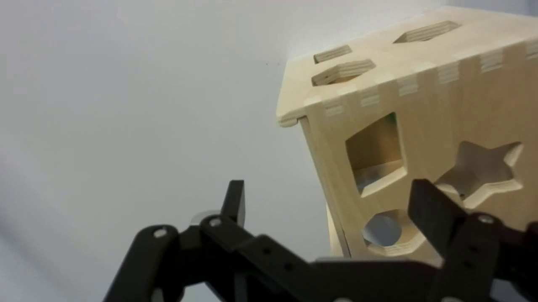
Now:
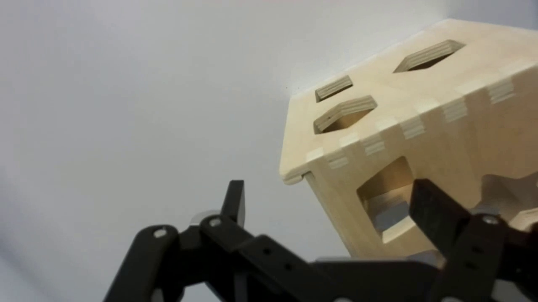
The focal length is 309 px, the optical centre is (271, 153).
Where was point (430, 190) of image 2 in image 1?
on the gripper
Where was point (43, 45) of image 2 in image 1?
[31, 23]
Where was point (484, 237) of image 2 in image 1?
on the gripper
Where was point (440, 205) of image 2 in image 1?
on the gripper
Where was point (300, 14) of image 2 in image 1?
out of view
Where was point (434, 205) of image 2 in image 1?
on the gripper
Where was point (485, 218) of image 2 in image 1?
on the gripper
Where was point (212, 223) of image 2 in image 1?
on the gripper
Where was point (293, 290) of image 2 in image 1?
on the gripper
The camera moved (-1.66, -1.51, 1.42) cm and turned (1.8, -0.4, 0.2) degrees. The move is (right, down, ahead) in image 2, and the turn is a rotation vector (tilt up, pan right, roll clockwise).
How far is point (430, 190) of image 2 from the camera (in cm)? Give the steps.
In image 1: it moves with the camera, so can't triangulate
Estimated depth ~ 14.1 cm
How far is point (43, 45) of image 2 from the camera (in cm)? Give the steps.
In image 1: (31, 23)
Lens distortion: small
Without the rotation = (31, 23) rotated by (-1.8, 0.4, -0.2) degrees = (37, 36)
Disparity in y = 36 - 45 = -9 px, too small to triangulate
Estimated depth ~ 28.8 cm
